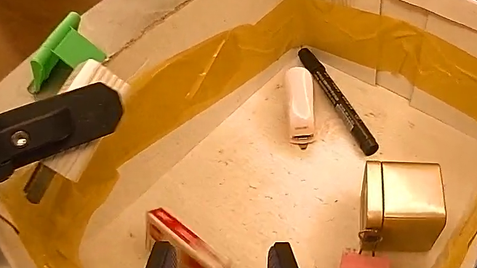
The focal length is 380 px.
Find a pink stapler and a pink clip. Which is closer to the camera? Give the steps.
Pink stapler: at (300, 104), depth: about 28.8 cm
Pink clip: at (366, 267), depth: about 21.4 cm
Compare the depths: 21.4 < 28.8
Closer to the camera: pink clip
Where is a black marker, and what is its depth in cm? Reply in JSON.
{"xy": [338, 101], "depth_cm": 30.8}
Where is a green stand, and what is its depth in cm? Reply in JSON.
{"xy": [61, 49], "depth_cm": 41.1}
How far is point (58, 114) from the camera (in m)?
0.110
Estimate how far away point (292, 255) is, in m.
0.106
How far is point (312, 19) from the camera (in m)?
0.327
